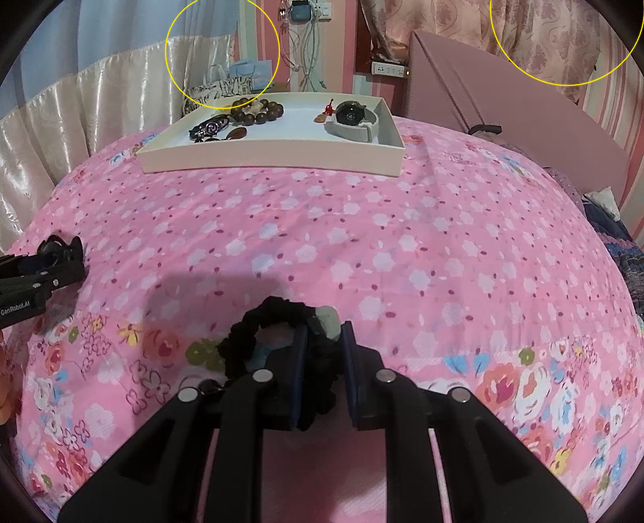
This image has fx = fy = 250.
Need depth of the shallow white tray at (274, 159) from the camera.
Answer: I'd estimate 23.8 centimetres.
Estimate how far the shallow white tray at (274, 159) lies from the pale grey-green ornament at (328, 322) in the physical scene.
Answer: The distance is about 19.1 centimetres.
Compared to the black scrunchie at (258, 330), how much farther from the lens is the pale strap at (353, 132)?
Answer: I'd say 15.0 centimetres.
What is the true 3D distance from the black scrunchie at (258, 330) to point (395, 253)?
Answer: 10.5 centimetres
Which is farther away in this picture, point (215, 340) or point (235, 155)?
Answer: Point (235, 155) is farther.
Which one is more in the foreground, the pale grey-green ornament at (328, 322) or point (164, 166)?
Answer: The pale grey-green ornament at (328, 322).
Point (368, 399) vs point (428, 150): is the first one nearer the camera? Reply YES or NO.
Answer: YES
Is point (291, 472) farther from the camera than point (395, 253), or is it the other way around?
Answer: Point (395, 253) is deeper.
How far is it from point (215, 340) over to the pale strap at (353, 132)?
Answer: About 27.7 centimetres, straight-line.
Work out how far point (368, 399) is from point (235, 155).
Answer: I get 25.4 centimetres.
